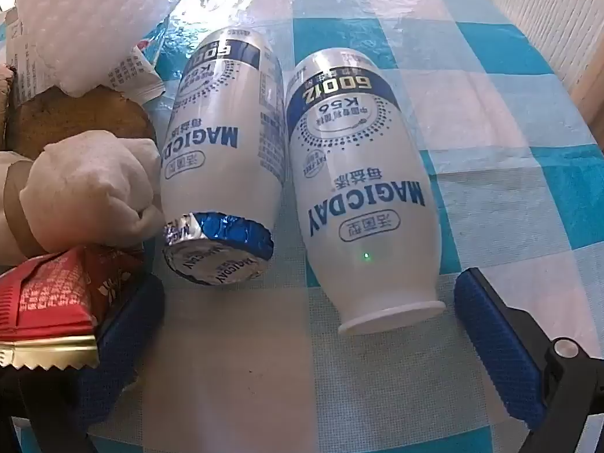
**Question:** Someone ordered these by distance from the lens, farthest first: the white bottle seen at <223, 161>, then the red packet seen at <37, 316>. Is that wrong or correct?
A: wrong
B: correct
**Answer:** B: correct

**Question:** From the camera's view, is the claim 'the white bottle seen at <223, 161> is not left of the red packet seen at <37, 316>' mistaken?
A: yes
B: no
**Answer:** B: no

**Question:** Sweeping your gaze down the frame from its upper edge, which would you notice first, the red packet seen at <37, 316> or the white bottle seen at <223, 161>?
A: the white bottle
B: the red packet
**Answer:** A: the white bottle

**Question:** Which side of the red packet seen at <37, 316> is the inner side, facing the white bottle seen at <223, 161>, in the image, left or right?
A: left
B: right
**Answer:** B: right

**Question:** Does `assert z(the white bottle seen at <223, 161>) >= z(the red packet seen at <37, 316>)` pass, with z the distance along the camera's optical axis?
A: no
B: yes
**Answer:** B: yes

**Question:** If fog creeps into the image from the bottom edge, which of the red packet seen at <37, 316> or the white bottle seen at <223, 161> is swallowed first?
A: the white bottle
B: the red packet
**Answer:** B: the red packet

